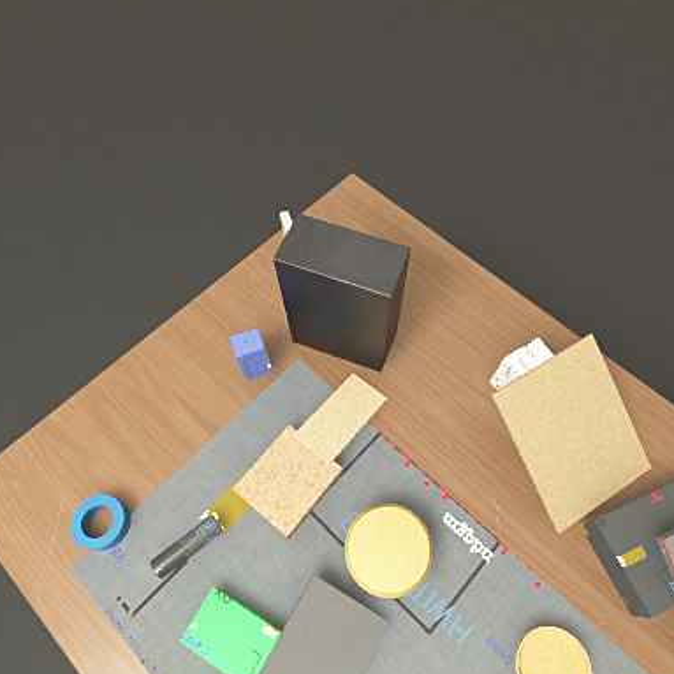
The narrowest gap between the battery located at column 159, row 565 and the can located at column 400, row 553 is 12.4 cm.
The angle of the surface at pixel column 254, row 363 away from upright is 0°.
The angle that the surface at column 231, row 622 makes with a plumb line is 90°.
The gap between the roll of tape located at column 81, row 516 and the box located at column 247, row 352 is 18.0 cm.
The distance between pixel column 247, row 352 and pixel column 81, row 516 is 23.1 cm.
